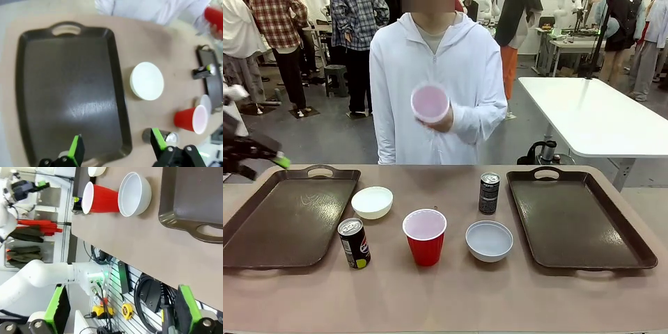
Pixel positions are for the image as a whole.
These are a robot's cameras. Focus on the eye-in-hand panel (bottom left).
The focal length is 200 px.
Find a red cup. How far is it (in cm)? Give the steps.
Position in the image: (104, 199)
Edges: (99, 186), (100, 212)
Span in pixels = √((100 − 99)² + (212 − 186)²) = 26 px
Real span ≈ 7.9 cm
Distance = focal length × real span / span in pixels = 200 × 7.9 / 26 = 60.8 cm
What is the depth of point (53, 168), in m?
4.09
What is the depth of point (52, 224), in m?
4.11
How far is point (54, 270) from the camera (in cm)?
92.0
